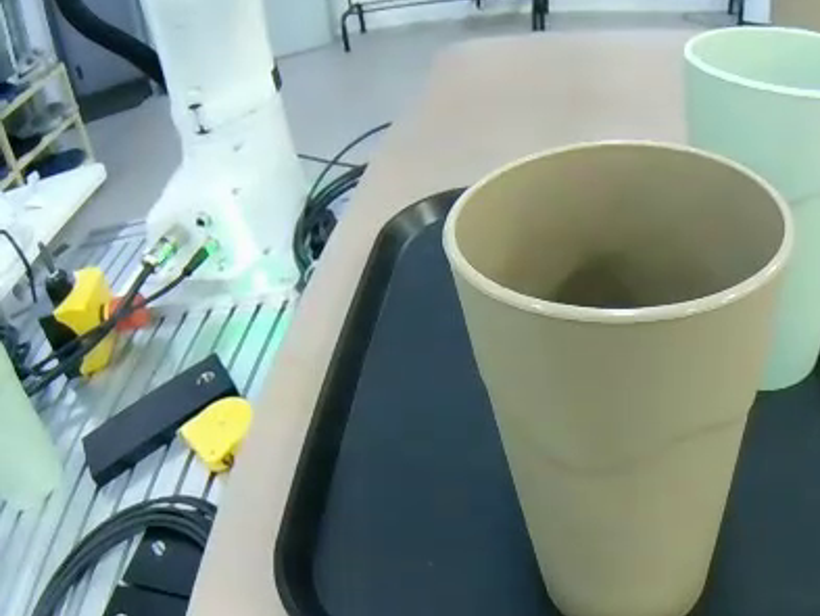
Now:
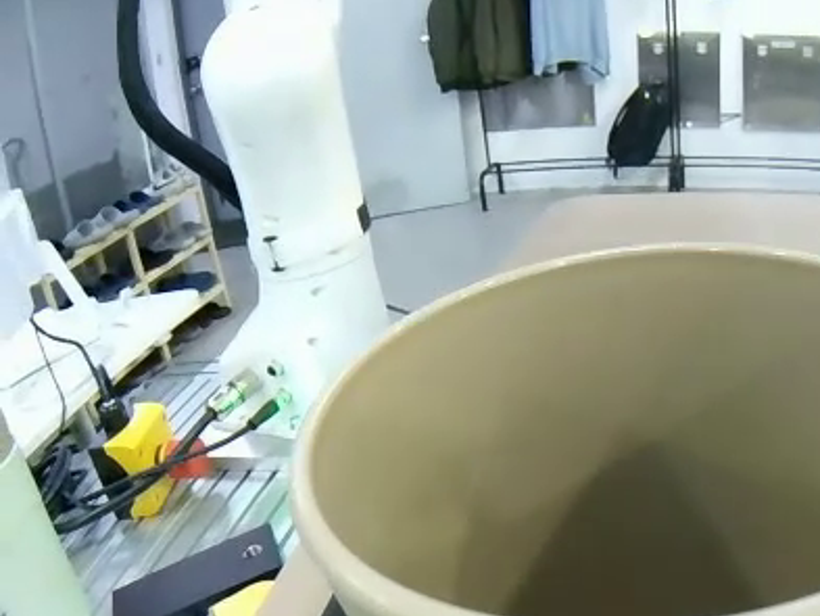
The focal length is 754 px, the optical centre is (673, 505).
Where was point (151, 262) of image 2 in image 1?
[20, 148]
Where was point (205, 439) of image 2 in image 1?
[144, 292]
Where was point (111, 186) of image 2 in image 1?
out of view
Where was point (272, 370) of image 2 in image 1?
[200, 222]
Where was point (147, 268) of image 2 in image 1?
[17, 155]
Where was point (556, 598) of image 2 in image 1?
hidden
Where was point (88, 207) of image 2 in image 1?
out of view
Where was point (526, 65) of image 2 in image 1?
out of view
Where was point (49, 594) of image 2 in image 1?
[27, 451]
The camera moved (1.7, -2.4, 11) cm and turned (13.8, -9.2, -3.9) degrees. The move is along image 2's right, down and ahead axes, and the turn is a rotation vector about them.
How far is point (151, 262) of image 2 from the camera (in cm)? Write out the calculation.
In image 1: (20, 148)
Lens distortion: too large to triangulate
Estimated depth ≈ 237.3 cm
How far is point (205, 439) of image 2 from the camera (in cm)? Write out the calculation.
In image 1: (144, 292)
Lens distortion: too large to triangulate
Estimated depth ≈ 57.3 cm
